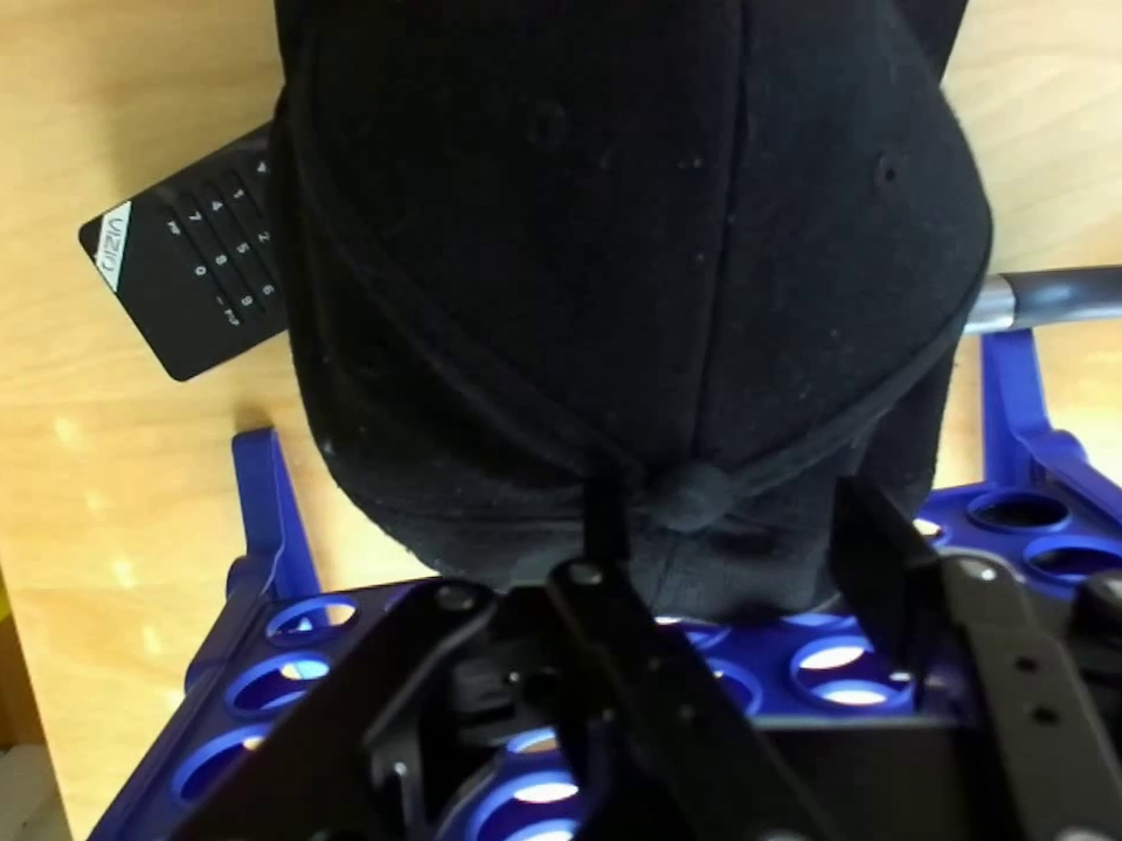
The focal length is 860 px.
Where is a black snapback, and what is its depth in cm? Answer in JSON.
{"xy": [634, 208], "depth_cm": 15.1}
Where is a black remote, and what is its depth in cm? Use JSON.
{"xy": [177, 247], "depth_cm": 26.1}
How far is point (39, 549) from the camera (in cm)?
32.0
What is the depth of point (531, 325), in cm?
15.6
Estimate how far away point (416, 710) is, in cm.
10.9
